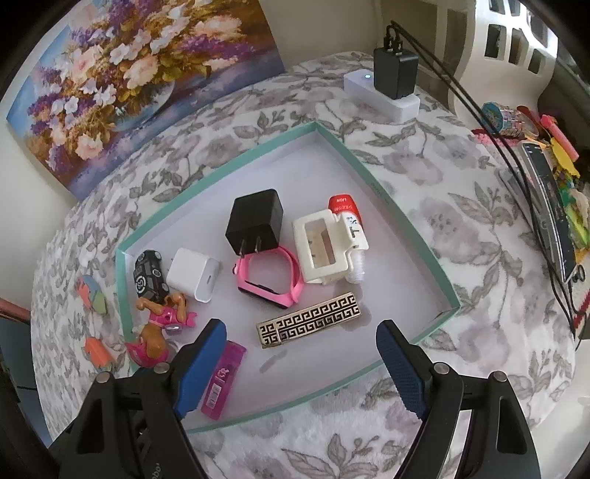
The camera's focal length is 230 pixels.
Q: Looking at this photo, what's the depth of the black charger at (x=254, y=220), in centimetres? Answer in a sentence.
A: The distance from the camera to the black charger at (x=254, y=220) is 17.1 cm.
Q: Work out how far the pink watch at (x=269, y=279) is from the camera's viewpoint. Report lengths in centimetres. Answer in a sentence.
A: From the viewpoint of this photo, the pink watch at (x=269, y=279) is 19.8 cm away.
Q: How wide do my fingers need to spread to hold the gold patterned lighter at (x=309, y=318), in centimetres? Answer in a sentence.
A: For the gold patterned lighter at (x=309, y=318), the width is 1.9 cm.
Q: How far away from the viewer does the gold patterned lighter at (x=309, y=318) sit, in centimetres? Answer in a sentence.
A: The distance from the camera to the gold patterned lighter at (x=309, y=318) is 16.5 cm.
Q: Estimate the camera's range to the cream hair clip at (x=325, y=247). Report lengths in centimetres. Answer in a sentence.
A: In camera coordinates, the cream hair clip at (x=325, y=247) has a depth of 17.1 cm.
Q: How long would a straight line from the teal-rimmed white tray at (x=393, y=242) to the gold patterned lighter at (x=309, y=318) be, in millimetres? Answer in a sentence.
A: As the crow flies, the teal-rimmed white tray at (x=393, y=242) to the gold patterned lighter at (x=309, y=318) is 98 mm.
